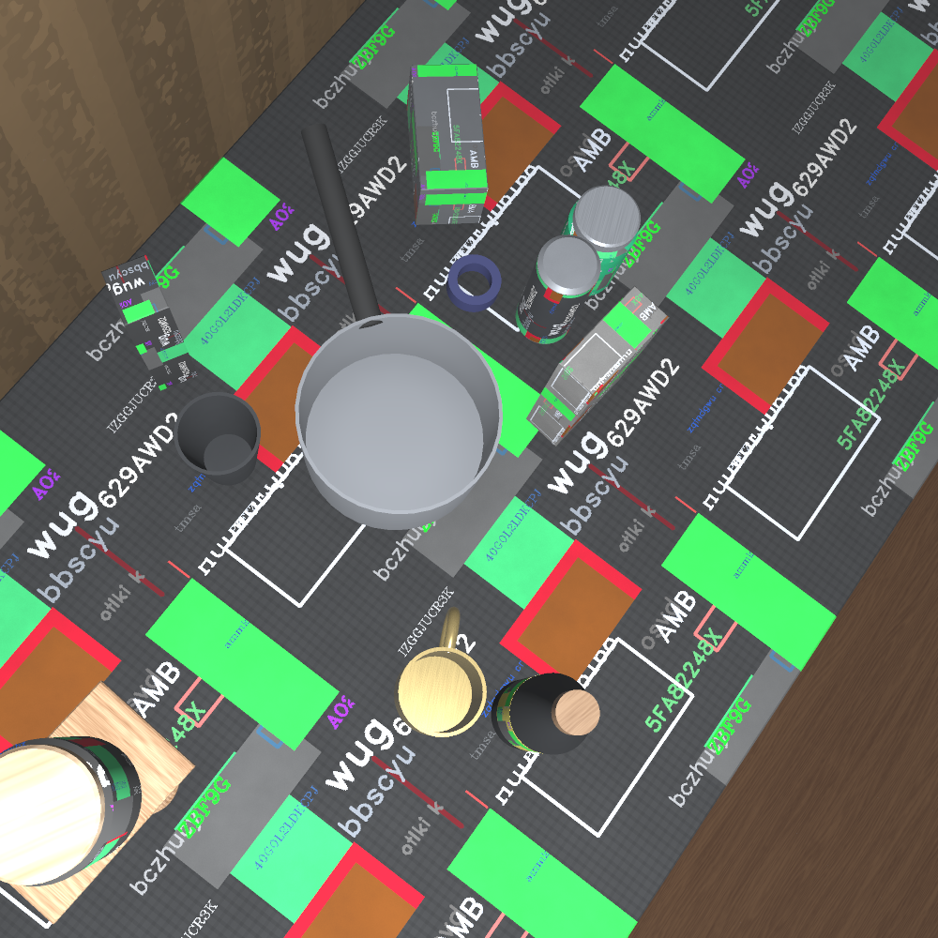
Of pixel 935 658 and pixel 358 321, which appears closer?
pixel 358 321

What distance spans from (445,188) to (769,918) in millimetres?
1411

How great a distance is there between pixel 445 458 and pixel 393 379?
0.282ft

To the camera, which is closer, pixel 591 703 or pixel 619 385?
pixel 591 703

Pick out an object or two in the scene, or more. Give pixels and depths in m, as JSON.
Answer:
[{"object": "mug", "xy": [441, 687], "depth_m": 0.989}, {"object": "box", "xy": [596, 365], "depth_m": 0.890}]

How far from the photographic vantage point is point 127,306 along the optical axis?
2.805 feet

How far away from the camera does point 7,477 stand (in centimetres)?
99.2

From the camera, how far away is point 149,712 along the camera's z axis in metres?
0.963

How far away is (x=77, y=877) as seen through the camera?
700 millimetres

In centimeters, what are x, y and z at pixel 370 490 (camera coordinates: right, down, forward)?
(-8.7, 1.9, 101.9)

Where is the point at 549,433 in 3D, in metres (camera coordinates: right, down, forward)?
(0.072, -0.032, 1.035)

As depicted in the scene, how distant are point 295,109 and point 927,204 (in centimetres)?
62.5

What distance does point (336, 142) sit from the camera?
109.0 centimetres

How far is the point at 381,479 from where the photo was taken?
102.2 centimetres

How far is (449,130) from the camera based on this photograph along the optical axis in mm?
1024

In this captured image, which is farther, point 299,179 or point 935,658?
point 935,658

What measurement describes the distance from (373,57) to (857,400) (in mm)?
568

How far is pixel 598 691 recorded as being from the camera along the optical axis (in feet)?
3.300
